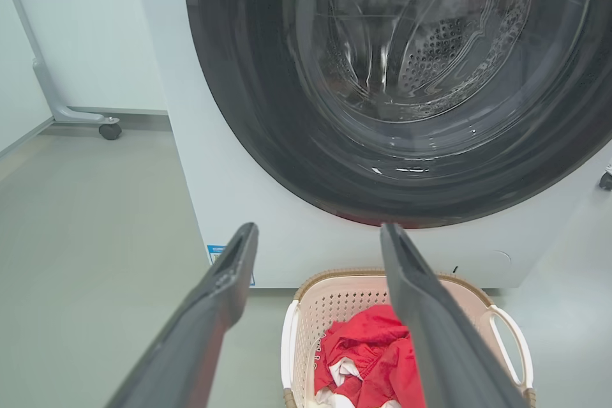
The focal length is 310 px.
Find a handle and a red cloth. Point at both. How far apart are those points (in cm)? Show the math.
Handle: at (292, 315), depth ≈ 41.9 cm
Red cloth: at (369, 338), depth ≈ 44.7 cm
Offset in the image plane ≈ 11.6 cm
Depth offset = 44.7 - 41.9 = 2.8 cm
Total distance = sqrt(offset in the image plane^2 + depth offset^2) = sqrt(11.6^2 + 2.8^2) = 11.9 cm
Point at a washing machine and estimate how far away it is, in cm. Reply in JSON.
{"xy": [414, 102], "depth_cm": 39.4}
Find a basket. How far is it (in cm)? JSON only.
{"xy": [340, 292], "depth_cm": 48.5}
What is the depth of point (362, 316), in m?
0.477
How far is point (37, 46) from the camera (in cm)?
81.9
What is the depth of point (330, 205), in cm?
41.3
